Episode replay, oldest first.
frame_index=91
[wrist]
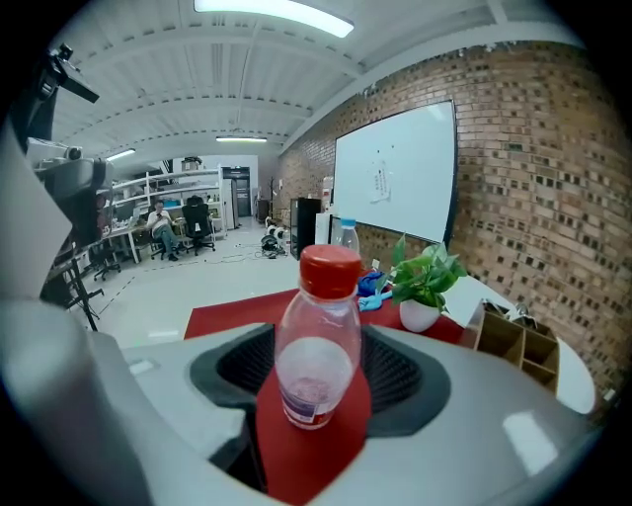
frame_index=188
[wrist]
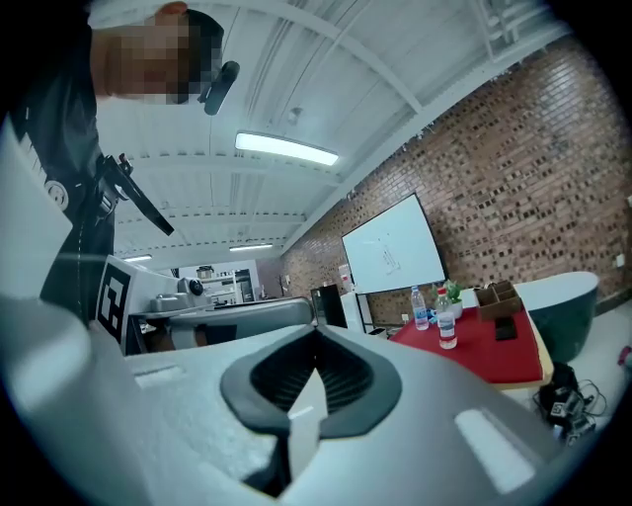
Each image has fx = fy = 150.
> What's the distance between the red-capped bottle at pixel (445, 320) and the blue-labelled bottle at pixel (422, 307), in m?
0.24 metres
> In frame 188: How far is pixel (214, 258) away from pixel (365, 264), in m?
4.49 metres
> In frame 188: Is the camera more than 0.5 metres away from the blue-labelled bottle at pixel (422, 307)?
yes
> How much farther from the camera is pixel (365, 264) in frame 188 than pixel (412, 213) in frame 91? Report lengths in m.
1.03 metres
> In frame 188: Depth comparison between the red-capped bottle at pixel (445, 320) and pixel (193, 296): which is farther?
the red-capped bottle at pixel (445, 320)
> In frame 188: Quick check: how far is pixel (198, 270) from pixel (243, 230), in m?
1.69 metres
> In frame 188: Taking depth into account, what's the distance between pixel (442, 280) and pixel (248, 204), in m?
3.31 metres
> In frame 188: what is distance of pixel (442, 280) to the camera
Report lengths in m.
1.13 metres
